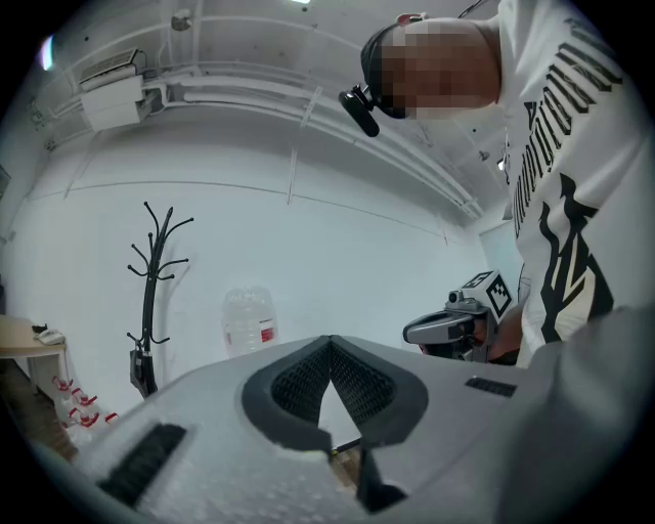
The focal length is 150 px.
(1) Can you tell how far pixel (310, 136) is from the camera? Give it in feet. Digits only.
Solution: 5.3
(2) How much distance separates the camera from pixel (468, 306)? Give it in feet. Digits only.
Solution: 0.6
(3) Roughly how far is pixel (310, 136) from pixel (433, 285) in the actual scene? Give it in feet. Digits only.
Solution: 7.9
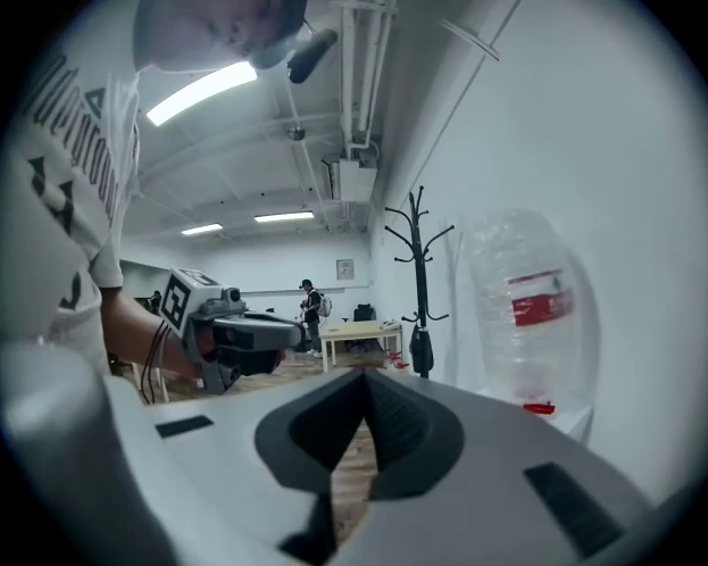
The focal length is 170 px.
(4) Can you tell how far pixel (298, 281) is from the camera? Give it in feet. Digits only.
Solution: 14.9
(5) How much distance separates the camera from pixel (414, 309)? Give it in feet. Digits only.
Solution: 5.5
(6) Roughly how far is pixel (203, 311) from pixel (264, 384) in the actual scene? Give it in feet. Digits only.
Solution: 8.9
